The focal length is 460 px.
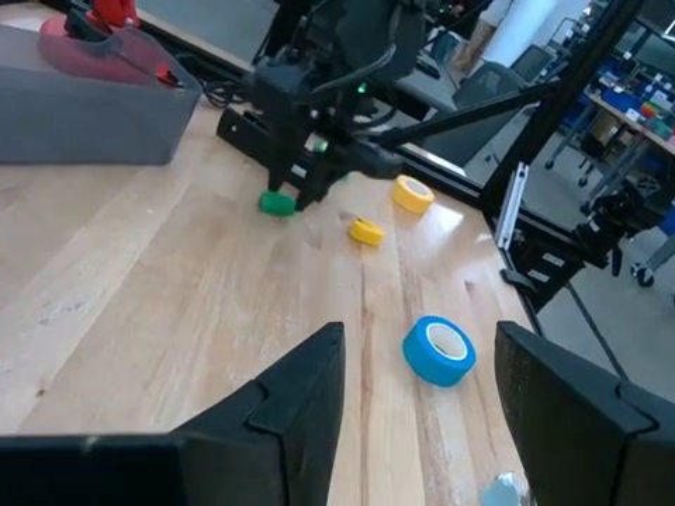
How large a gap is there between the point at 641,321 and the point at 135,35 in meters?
3.475

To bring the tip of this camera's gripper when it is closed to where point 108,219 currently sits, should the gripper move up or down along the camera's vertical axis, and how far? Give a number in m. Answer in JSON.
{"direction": "up", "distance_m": 0.046}

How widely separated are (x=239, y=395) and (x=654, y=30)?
237.00 inches

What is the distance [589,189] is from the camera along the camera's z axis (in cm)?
465.1

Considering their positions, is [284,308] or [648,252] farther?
[648,252]

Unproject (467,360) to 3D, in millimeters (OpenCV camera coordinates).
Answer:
(114, 94, 390)

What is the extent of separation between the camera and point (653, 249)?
360.0cm

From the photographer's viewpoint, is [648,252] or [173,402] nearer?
[173,402]

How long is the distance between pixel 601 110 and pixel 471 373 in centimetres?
524.4

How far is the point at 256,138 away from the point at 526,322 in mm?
397

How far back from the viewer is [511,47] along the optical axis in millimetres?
4269

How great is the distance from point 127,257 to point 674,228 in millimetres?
4266

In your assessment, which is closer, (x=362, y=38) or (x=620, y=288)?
(x=362, y=38)

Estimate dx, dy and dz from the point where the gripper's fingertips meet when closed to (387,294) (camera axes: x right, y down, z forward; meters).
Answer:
(0.032, 0.022, 0.354)

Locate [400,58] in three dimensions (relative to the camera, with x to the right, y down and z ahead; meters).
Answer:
(0.048, -0.148, 0.345)

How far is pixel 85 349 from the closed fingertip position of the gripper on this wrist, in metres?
0.247

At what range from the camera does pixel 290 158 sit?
478 millimetres

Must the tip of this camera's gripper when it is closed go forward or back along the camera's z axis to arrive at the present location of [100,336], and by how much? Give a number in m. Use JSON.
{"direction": "forward", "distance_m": 0.186}

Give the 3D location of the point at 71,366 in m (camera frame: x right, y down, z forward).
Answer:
(-0.152, 0.065, 0.272)

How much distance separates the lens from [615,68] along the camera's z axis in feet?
15.526

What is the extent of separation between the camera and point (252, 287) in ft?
1.270

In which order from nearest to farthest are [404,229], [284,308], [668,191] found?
[284,308] → [404,229] → [668,191]

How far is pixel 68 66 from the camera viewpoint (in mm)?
478

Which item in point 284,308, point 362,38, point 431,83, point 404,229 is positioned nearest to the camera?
point 362,38

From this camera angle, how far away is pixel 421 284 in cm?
50.6

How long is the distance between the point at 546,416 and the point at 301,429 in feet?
0.139

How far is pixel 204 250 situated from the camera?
1.306ft
